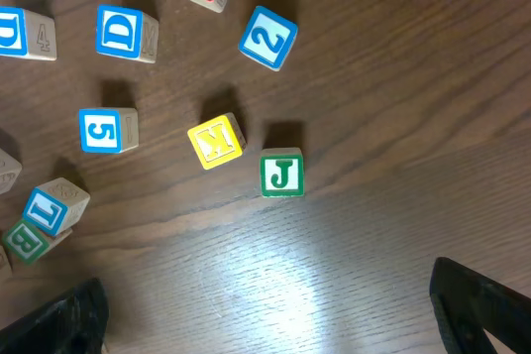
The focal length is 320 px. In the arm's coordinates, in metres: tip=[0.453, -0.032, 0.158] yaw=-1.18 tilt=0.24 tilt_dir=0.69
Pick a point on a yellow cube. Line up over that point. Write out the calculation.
Yellow cube: at (216, 137)
Where the gripper would land: (273, 189)
Error right in the image ≈ -0.039 m
Error up in the image ≈ 0.036 m
Image right, in the arm's axes = (cos(yaw), sin(yaw)) = (cos(-1.18), sin(-1.18)) = (0.381, -0.925)
Image up, in the arm's axes = (-sin(yaw), cos(yaw)) = (0.925, 0.381)
Move = error right · image right + error up · image up = -0.039 · (0.381, -0.925) + 0.036 · (0.925, 0.381) = (0.018, 0.050) m
Target = tip + move = (0.453, -0.032) + (0.018, 0.050) = (0.471, 0.018) m
Length of the move = √(0.018² + 0.050²) = 0.053 m
Lined up before the move (within 0.02 m)? 0.053 ≥ 0.02, so no
